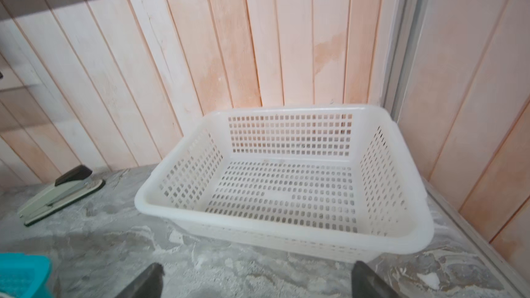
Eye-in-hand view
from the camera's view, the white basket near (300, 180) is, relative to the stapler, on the right.
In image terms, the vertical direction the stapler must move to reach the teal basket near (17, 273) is down.
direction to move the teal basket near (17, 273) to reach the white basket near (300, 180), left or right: right
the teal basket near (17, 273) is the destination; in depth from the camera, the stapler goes closer
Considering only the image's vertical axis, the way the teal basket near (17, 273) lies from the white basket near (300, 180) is down.
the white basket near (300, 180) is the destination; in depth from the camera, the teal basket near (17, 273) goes farther
